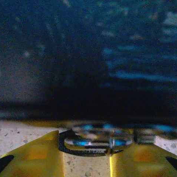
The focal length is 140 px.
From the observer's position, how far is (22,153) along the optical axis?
2.50 inches

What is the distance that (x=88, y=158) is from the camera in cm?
9.8

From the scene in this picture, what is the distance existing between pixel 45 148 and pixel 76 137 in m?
0.018

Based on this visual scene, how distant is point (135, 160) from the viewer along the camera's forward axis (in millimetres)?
62

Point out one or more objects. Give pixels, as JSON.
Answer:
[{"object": "padlock", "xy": [97, 139]}]

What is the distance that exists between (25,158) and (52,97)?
0.036 metres

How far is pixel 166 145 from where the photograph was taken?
103mm

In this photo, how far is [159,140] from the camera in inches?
4.10

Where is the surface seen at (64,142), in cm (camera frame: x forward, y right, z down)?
(6.8, -1.1, 2.6)

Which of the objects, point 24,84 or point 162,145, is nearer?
point 24,84

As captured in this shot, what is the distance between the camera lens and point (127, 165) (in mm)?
58

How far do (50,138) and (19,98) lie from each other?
0.042 meters

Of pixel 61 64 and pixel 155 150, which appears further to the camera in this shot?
pixel 155 150

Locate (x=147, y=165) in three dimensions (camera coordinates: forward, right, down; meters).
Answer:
(0.057, 0.023, 0.031)

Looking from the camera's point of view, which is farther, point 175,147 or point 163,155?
point 175,147

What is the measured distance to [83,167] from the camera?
96 millimetres

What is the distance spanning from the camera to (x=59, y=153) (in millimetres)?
74
